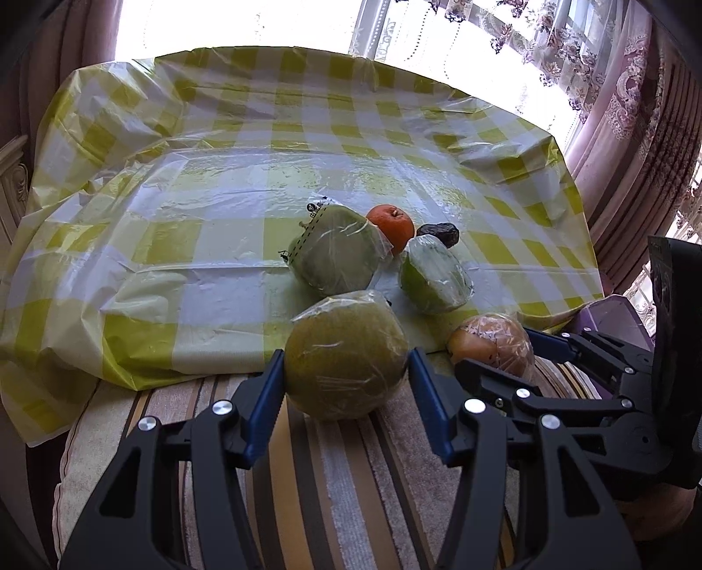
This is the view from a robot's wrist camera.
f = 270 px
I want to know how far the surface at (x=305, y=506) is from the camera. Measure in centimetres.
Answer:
8.2 centimeters
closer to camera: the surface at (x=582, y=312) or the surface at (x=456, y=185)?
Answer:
The surface at (x=582, y=312)
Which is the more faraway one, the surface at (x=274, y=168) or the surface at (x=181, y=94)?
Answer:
The surface at (x=181, y=94)
